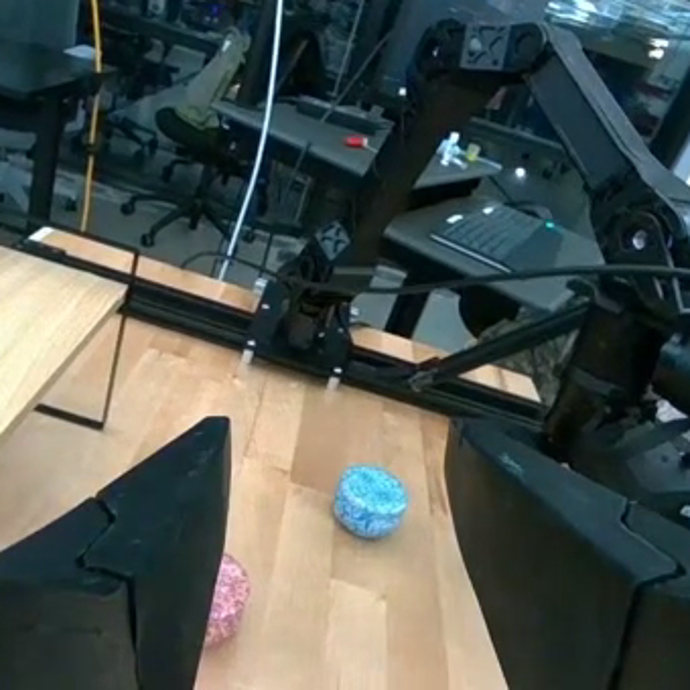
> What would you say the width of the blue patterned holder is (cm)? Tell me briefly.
For the blue patterned holder, the width is 6.0 cm.
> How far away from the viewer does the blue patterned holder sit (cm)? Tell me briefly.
The blue patterned holder lies at roughly 56.6 cm from the camera.
